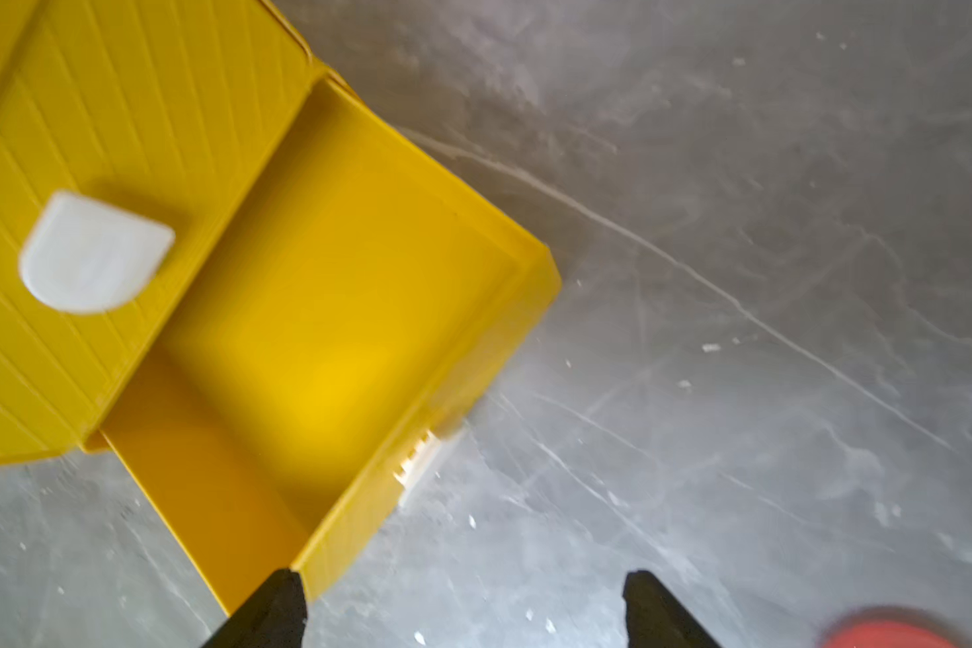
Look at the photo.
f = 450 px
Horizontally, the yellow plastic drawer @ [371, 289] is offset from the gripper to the left.
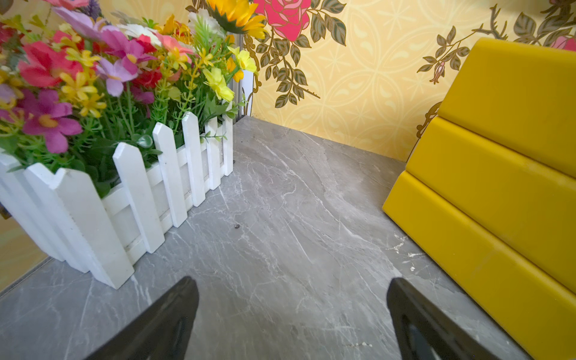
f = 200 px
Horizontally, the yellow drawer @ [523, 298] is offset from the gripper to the right.
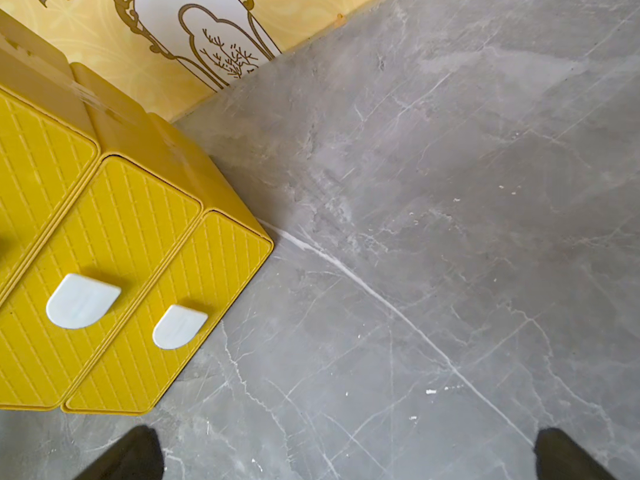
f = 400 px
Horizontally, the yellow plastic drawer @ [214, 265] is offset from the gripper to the left.
